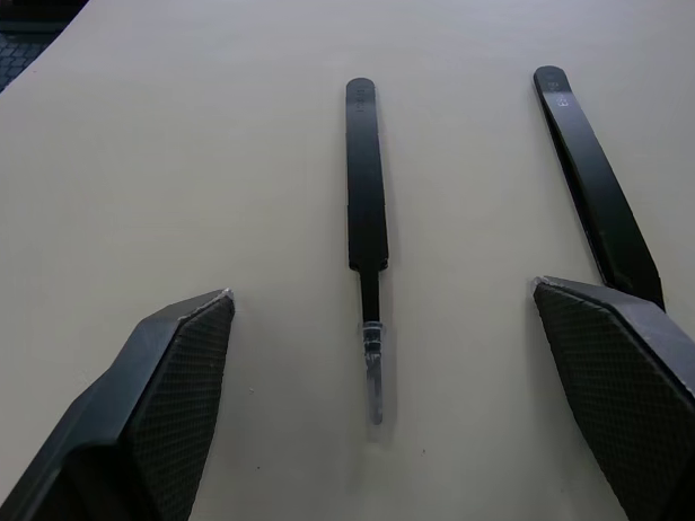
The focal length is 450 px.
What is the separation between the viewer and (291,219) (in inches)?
4.70

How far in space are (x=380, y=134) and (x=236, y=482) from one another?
0.105 meters

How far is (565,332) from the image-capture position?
84mm

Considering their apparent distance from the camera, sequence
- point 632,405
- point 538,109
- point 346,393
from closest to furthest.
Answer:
point 632,405 < point 346,393 < point 538,109

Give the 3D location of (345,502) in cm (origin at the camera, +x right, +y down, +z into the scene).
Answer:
(0.0, 4.5, 8.2)

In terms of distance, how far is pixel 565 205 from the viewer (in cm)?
12.2

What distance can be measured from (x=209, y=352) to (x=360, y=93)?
0.344ft

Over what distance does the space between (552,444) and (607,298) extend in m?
0.032

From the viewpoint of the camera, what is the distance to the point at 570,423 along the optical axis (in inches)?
3.48

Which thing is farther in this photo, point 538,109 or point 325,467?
point 538,109

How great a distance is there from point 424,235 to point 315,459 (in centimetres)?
6.1

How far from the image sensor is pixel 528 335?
99 mm

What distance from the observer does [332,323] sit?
10.2cm

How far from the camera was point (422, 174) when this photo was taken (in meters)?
0.131

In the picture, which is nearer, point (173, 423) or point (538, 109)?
point (173, 423)

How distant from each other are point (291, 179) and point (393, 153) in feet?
0.106

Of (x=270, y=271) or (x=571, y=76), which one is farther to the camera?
(x=571, y=76)

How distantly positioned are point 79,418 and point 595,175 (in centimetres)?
13.1

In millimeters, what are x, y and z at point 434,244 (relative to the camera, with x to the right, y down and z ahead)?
(22, -4, 115)

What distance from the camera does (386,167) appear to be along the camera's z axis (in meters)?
0.133

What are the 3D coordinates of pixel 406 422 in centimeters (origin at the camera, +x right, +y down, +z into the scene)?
(1.2, 3.2, 8.9)

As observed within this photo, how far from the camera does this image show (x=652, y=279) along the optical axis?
4.06 inches

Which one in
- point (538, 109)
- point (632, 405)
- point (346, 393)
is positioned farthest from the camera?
point (538, 109)
